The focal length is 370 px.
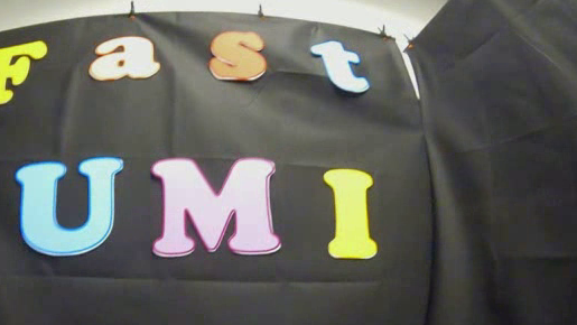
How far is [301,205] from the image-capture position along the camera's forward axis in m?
1.052

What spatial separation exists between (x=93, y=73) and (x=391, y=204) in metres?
1.102

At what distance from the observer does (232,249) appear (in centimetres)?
91.2

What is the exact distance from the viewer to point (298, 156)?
3.766 feet

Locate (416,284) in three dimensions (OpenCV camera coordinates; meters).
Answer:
(0.421, 0.393, 1.056)

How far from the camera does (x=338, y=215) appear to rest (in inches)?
42.40

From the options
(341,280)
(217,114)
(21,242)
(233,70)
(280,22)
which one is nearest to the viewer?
(21,242)

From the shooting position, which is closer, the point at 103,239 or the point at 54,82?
the point at 103,239

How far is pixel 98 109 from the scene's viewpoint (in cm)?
104.1

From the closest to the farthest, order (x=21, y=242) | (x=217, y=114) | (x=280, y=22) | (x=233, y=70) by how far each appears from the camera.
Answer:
(x=21, y=242), (x=217, y=114), (x=233, y=70), (x=280, y=22)

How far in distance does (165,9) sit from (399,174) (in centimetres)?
120.2

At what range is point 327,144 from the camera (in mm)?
1213

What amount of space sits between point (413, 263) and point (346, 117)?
23.69 inches

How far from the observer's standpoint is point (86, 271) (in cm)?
76.1

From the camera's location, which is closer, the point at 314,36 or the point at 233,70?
the point at 233,70

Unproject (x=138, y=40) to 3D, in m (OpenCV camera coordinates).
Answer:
(-0.514, -0.570, 1.275)

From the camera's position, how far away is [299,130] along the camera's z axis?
3.971 ft

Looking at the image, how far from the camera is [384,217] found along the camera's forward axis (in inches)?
44.39

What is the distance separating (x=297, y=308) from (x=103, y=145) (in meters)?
0.757

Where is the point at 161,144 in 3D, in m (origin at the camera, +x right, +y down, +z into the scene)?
(-0.359, -0.071, 1.030)

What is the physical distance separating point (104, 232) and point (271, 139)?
1.944ft

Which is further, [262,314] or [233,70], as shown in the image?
[233,70]

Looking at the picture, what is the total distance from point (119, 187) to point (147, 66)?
56.0 cm
